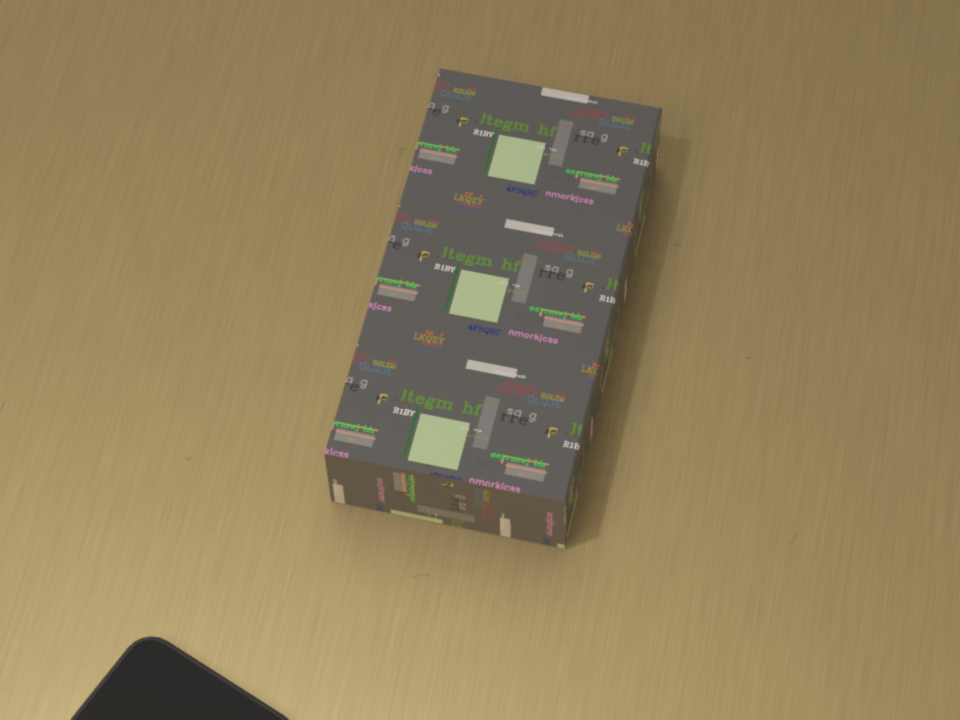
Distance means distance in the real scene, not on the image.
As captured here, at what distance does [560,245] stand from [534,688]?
0.548ft

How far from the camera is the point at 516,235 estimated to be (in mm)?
960

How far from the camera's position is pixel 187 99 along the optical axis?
104.2 cm

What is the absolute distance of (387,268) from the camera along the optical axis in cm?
95.4

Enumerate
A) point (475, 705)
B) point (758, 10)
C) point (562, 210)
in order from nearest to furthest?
point (475, 705) < point (562, 210) < point (758, 10)

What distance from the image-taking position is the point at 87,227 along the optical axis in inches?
39.83

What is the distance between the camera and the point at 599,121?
3.234ft

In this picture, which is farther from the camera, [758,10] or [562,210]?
[758,10]

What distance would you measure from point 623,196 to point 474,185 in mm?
57

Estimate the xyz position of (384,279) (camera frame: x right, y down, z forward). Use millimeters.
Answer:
(-35, -30, 951)

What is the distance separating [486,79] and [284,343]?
13.0 centimetres

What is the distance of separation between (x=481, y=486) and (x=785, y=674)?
0.418ft

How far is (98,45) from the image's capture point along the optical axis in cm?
105.7

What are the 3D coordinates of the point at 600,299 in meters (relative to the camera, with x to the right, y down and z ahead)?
(0.045, -0.022, 0.945)

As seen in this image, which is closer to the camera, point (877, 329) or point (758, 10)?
point (877, 329)

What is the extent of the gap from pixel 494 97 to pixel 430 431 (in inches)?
5.87

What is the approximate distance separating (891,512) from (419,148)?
0.23 metres

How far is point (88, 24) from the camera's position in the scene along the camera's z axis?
106.2 cm

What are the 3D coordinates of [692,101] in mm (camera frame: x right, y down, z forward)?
(86, -105, 1038)

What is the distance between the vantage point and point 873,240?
100.3cm

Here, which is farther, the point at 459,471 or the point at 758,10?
the point at 758,10

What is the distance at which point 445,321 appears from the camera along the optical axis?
0.94 meters

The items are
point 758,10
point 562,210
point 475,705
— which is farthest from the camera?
point 758,10
